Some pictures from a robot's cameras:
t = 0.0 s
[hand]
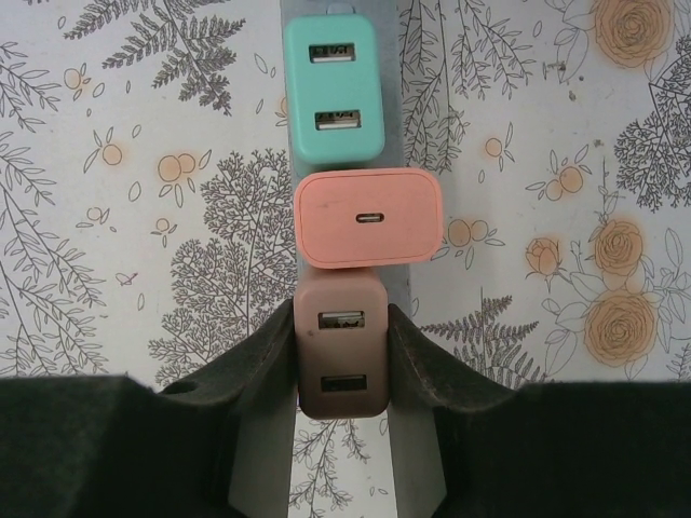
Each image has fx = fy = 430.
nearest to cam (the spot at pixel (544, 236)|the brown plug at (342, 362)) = The brown plug at (342, 362)
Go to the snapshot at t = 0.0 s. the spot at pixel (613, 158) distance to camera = 205 millimeters
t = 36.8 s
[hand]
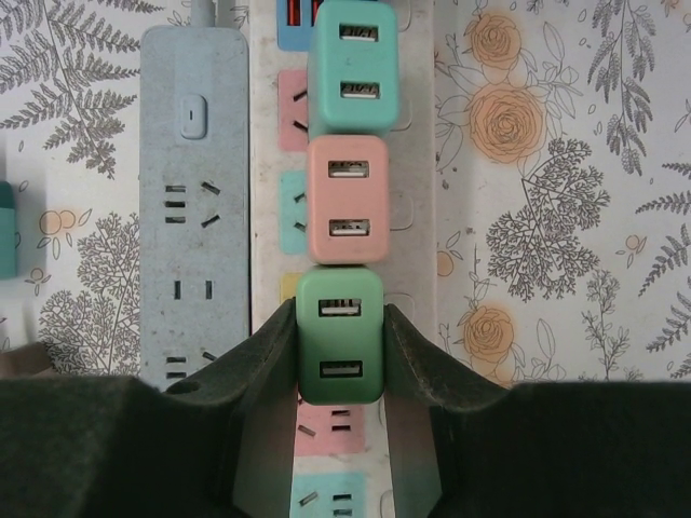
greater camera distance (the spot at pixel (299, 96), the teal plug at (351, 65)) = The spot at pixel (299, 96)
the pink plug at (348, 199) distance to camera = 131 millimeters
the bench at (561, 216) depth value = 216 millimeters
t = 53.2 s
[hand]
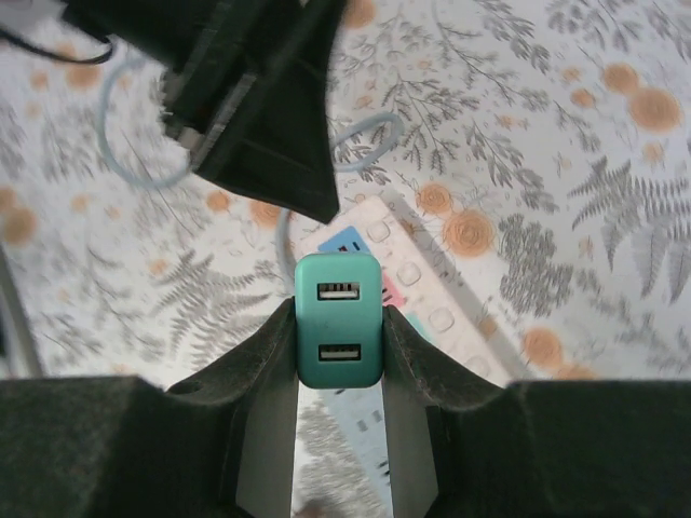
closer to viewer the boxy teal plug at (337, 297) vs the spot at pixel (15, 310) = The boxy teal plug at (337, 297)
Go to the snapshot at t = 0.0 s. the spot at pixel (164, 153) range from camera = 183 millimeters
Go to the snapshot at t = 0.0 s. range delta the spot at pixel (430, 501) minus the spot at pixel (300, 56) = -42 millimeters
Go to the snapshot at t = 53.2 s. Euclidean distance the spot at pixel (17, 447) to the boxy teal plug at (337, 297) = 95 millimeters
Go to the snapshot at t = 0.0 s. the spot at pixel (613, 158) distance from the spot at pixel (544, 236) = 51 millimeters
